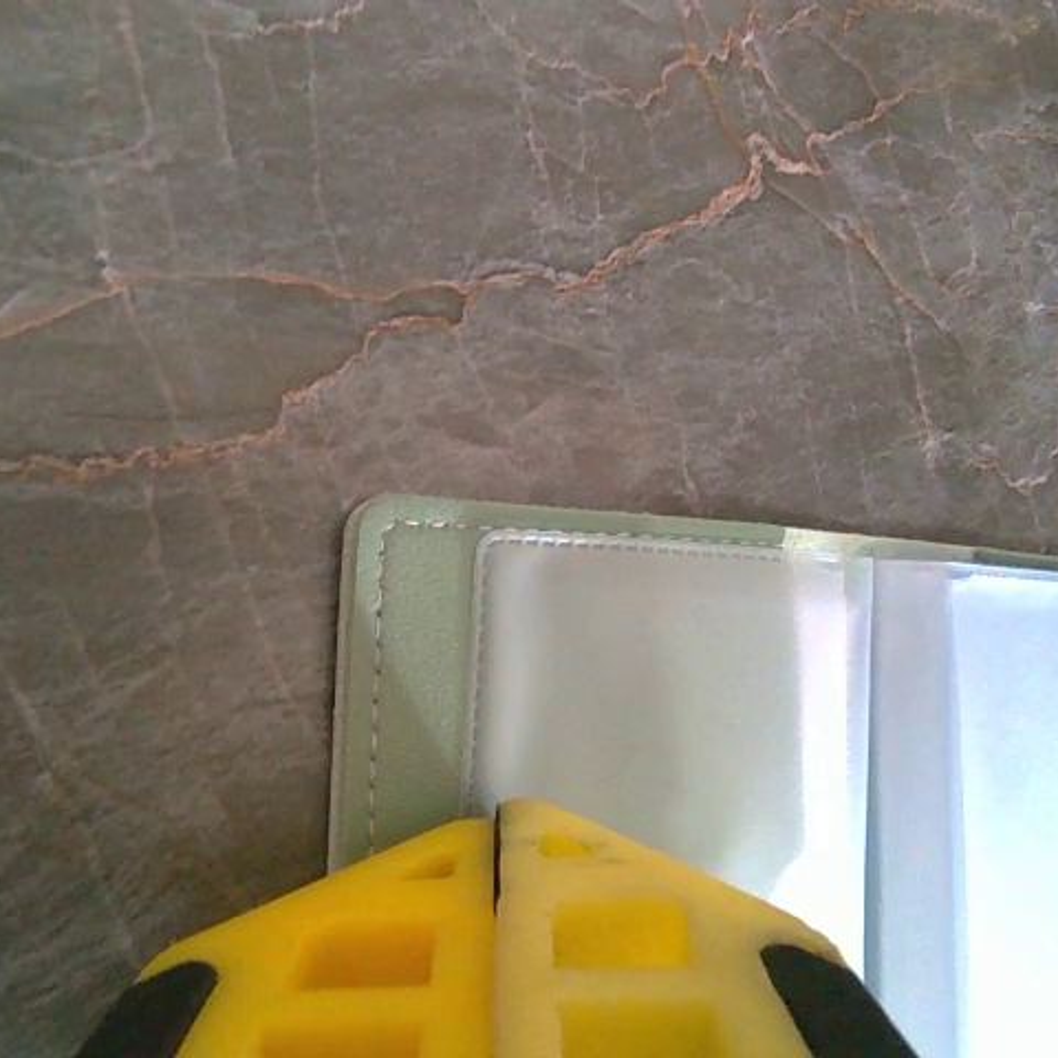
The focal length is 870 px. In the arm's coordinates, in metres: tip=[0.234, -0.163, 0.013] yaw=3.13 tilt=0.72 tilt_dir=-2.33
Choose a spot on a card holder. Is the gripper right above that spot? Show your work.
Card holder: at (371, 662)
Where the gripper would land: (493, 842)
Error right in the picture ≈ -0.014 m
Error up in the picture ≈ 0.021 m
Picture right, in the arm's axes = (cos(yaw), sin(yaw)) = (cos(3.13), sin(3.13)) = (-1.000, 0.012)
Picture up, in the arm's axes = (-sin(yaw), cos(yaw)) = (-0.012, -1.000)
Move = error right · picture right + error up · picture up = -0.014 · (-1.000, 0.012) + 0.021 · (-0.012, -1.000) = (0.014, -0.021) m
Target = tip + move = (0.234, -0.163) + (0.014, -0.021) = (0.248, -0.184) m
Length of the move = √(0.014² + (-0.021)²) = 0.025 m
Lined up (within 0.02 m)? 0.025 ≥ 0.02, so no
